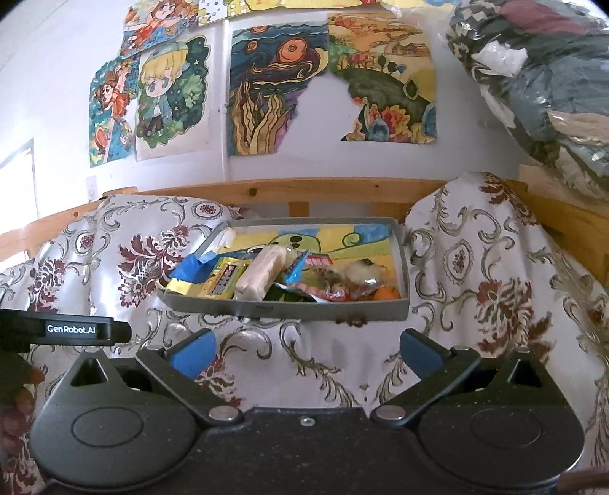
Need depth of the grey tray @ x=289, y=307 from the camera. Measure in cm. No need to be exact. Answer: approx. 35 centimeters
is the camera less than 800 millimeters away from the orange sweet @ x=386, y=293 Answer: yes
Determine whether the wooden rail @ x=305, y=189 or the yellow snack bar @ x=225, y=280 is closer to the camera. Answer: the yellow snack bar
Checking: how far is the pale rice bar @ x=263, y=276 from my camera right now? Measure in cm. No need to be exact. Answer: approx. 38 centimeters
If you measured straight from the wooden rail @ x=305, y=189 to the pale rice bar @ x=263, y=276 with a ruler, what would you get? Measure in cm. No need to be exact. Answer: approx. 31 centimeters
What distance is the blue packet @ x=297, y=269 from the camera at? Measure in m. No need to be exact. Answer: approx. 0.39 meters
